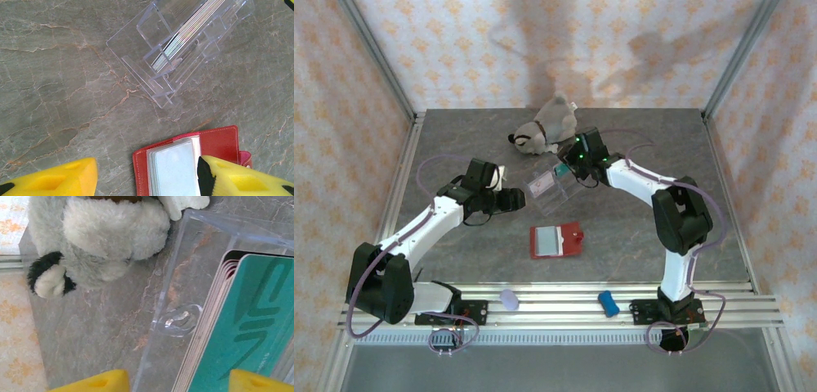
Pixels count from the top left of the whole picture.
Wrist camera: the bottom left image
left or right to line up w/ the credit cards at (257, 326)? Right.
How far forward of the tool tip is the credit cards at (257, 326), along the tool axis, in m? 0.017 m.
